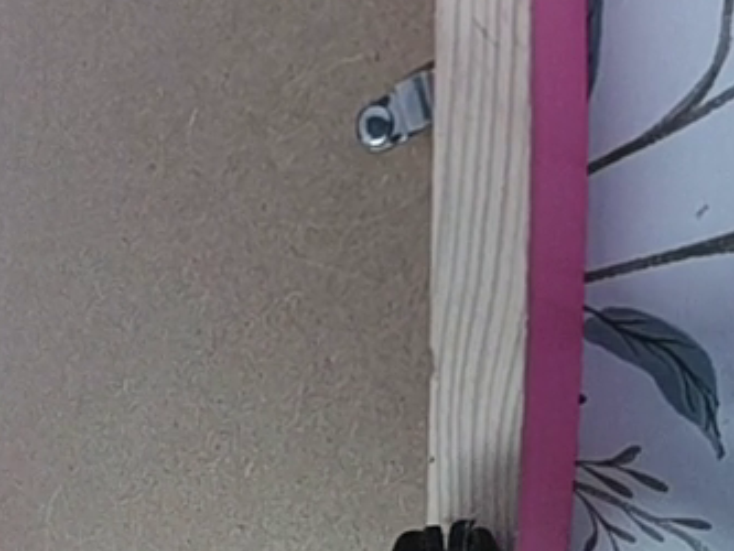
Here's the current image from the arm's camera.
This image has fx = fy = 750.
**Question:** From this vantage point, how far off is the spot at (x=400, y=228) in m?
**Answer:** 0.117

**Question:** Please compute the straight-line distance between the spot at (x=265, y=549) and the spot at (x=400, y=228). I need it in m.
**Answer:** 0.073

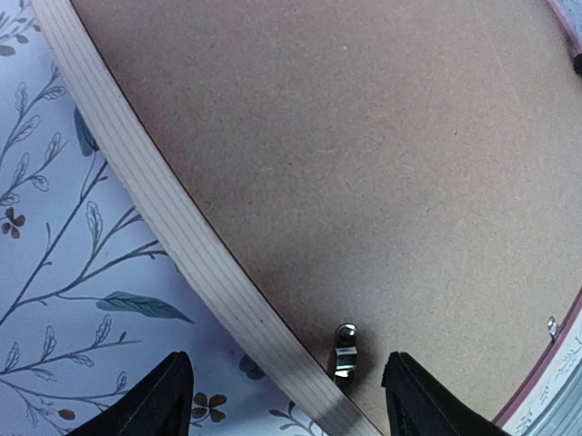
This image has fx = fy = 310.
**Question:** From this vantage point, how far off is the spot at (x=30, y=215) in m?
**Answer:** 0.088

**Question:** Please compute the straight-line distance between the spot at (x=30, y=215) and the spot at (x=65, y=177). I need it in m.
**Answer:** 0.021

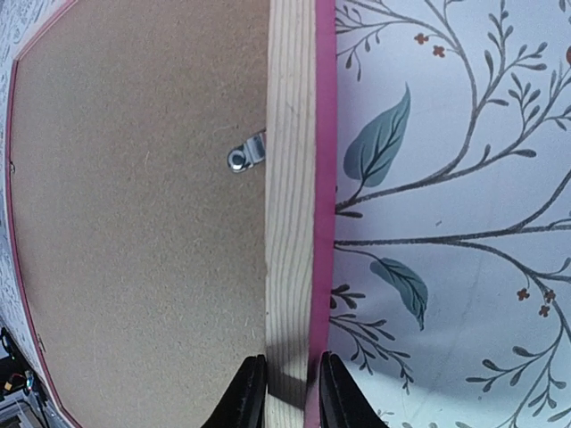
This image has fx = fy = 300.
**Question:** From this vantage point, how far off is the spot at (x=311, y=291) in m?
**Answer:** 0.082

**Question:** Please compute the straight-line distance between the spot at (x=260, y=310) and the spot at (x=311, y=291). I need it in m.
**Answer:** 0.028

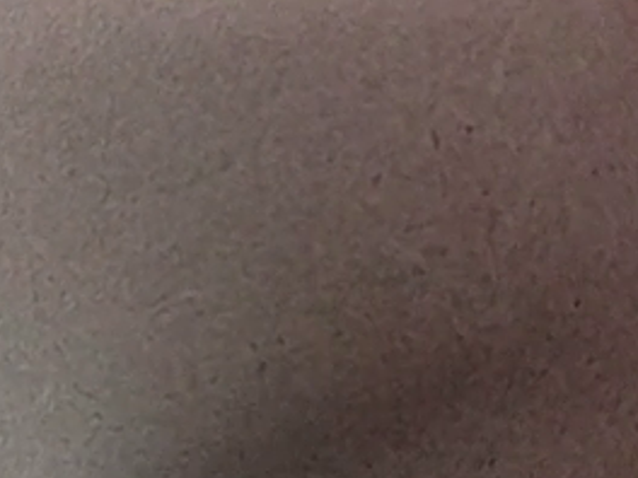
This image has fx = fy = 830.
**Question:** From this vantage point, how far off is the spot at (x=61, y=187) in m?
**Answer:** 0.118

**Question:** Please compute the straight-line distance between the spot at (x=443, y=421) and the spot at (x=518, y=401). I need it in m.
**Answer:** 0.009

